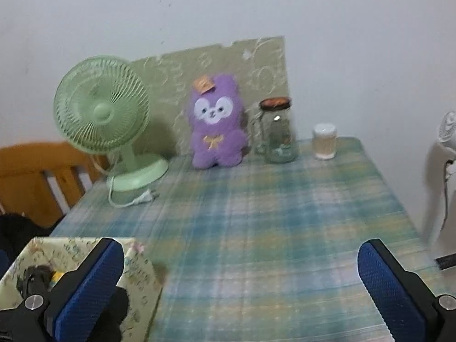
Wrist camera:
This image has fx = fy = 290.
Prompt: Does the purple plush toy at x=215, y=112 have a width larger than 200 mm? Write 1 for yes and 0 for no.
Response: 0

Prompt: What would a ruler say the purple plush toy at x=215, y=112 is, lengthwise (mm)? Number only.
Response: 216

